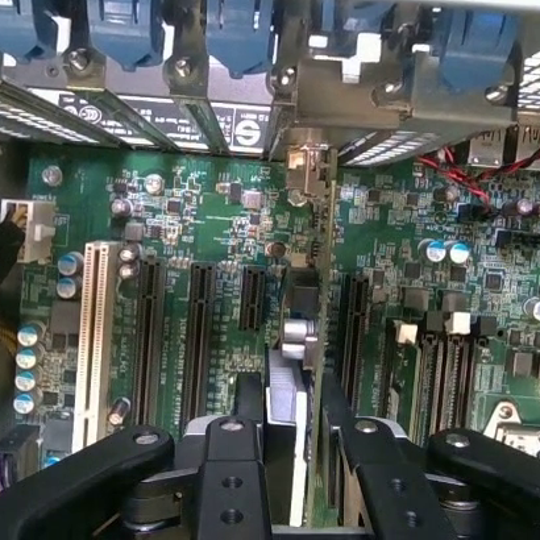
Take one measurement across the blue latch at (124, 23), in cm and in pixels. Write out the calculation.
True span ≈ 1.2 cm
Edge pixels: (90, 26), (159, 22)
Span in pixels = sqrt((159 - 90)^2 + (26 - 22)^2) = 69 px
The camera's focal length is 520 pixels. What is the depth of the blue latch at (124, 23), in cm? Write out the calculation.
Depth = focal length * true span / span in pixels = 520 * 1.2 / 69 = 9.0 cm
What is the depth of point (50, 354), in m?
0.21
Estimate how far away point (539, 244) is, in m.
0.20
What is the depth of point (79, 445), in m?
0.20
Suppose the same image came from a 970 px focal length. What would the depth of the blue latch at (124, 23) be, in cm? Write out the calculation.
Depth = focal length * true span / span in pixels = 970 * 1.2 / 69 = 16.9 cm
